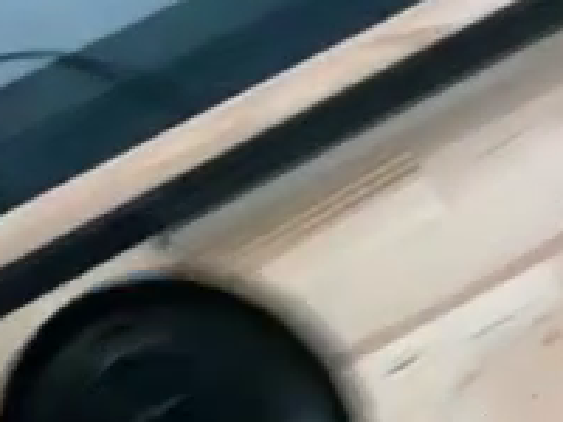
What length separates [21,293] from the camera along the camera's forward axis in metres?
0.403

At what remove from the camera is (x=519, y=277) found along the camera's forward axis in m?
0.471

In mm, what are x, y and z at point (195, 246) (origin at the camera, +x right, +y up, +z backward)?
(-42, -17, -443)

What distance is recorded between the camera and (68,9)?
4.596 feet

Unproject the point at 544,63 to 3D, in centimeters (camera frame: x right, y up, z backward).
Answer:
(12.6, 7.1, -50.2)

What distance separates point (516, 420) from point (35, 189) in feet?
1.607

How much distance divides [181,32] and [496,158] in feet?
1.472

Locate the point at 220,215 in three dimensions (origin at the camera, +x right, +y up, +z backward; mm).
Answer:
(-31, -2, -450)

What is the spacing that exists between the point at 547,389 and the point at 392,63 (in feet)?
0.566

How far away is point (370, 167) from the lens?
471 mm

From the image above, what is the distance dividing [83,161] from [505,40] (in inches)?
16.69

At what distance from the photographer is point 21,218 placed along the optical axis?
0.426 metres

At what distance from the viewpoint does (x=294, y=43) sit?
33.78 inches

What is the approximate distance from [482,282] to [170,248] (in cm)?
15.1

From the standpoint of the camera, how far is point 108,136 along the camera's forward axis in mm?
817

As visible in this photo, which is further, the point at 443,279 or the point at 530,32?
the point at 530,32

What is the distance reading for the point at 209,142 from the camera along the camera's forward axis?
0.450 m

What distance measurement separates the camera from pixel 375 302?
17.87 inches

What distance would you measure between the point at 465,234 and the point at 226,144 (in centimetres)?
12.4
